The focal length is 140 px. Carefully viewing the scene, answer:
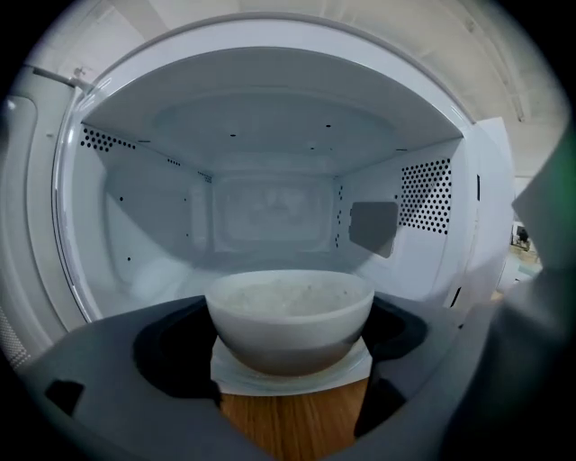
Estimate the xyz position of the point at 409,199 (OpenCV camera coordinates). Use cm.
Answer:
(13.2, -3.5, 11.7)

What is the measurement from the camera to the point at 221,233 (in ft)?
0.922

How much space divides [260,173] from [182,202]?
6.19 inches

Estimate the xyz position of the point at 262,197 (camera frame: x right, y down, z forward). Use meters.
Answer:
(-0.056, -0.072, 0.284)

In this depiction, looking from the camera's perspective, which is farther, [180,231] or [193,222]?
[193,222]

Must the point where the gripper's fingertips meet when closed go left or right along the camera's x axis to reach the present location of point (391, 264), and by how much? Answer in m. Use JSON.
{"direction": "right", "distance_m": 0.118}

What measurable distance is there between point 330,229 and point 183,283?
309mm

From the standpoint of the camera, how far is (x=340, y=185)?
273mm

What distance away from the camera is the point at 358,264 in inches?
8.32

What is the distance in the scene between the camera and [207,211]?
257 millimetres

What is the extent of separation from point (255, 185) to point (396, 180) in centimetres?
25.0

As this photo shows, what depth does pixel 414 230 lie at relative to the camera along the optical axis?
0.365 ft

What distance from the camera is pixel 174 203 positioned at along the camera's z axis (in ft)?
0.583

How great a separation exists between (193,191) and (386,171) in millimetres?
314

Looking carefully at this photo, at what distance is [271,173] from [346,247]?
0.697ft

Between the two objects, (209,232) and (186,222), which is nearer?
(186,222)

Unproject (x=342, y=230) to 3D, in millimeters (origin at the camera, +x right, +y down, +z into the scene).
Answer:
(113, -2, 272)

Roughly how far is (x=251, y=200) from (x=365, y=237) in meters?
0.231

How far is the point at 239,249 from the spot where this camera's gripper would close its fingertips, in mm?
218

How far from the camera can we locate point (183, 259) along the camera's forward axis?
0.625 feet

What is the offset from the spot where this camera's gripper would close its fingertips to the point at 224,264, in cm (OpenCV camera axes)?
(-12.7, 0.8, 12.6)

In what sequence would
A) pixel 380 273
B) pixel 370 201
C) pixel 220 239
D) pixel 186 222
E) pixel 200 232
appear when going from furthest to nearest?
pixel 220 239 > pixel 200 232 > pixel 186 222 > pixel 370 201 > pixel 380 273

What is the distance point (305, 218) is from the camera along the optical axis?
1.008 ft

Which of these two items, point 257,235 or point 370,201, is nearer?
point 370,201

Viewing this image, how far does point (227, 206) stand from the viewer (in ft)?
0.900

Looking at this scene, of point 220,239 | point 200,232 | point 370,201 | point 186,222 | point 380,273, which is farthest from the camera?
point 220,239
